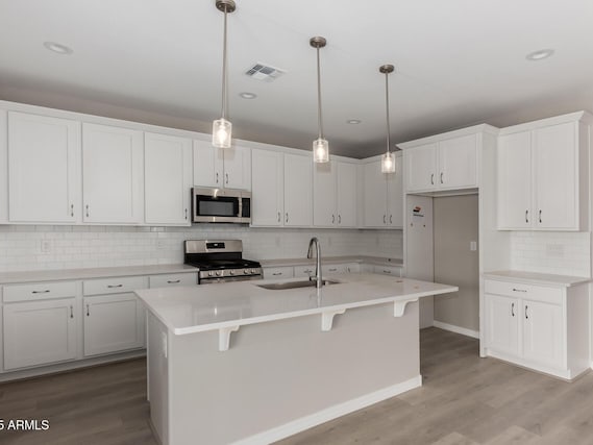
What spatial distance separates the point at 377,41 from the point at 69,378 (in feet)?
12.8

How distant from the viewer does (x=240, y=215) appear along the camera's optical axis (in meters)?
4.76

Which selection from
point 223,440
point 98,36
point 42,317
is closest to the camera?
point 223,440

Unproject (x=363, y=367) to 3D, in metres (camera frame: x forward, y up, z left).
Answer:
(2.95, -1.13, -0.52)

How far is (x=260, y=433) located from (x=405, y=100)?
3421mm

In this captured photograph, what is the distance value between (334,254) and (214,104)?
3.03m

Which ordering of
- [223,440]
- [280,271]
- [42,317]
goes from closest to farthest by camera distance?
[223,440] → [42,317] → [280,271]

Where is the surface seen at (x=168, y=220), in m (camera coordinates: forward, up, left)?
(4.35, 0.02, 1.45)

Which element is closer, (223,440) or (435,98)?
(223,440)

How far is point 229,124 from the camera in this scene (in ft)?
7.54

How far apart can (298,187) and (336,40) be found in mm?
2774

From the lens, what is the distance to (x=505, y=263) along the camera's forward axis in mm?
4299

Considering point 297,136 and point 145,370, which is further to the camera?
point 297,136

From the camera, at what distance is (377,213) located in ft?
18.7

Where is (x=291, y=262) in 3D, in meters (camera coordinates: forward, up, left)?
(5.19, -0.54, 0.07)

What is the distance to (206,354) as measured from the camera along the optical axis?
2.29m

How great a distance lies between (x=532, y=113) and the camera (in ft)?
13.9

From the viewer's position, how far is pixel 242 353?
2.41 m

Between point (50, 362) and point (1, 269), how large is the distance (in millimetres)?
1043

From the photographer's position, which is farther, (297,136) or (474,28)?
(297,136)

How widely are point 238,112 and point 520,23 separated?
2972mm

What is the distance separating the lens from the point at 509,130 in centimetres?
408

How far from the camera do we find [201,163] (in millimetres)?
4574
